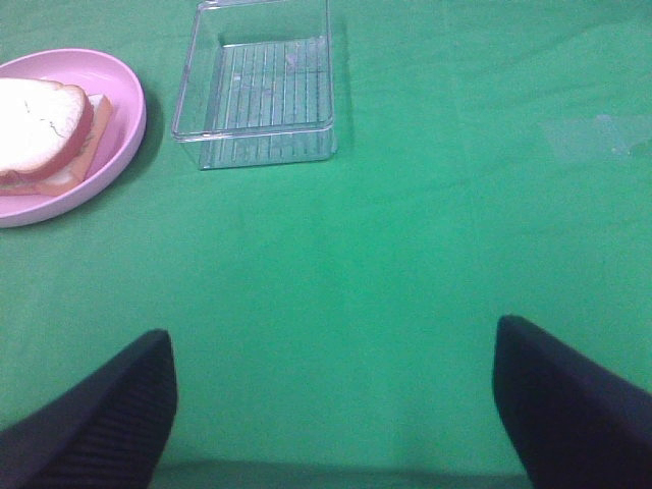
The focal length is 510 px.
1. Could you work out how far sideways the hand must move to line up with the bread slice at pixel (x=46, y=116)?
0.234 meters left.
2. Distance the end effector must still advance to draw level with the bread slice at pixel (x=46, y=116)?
0.352 meters.
